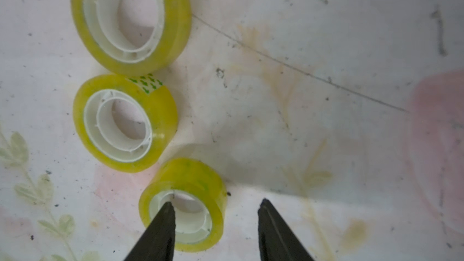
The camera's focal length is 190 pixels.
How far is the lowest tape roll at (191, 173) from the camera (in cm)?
10.0
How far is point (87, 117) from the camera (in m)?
0.091
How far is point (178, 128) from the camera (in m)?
0.105
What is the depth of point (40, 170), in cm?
13.4
